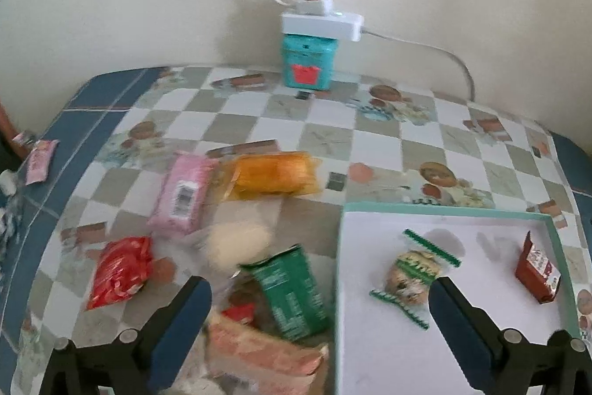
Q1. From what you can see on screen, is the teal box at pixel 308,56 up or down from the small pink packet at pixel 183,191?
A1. up

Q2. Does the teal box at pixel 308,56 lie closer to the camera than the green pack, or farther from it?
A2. farther

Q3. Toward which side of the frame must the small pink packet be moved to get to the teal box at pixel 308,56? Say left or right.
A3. right

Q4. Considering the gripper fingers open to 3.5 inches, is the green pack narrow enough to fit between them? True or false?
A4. True

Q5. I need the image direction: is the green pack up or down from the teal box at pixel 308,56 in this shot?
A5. down

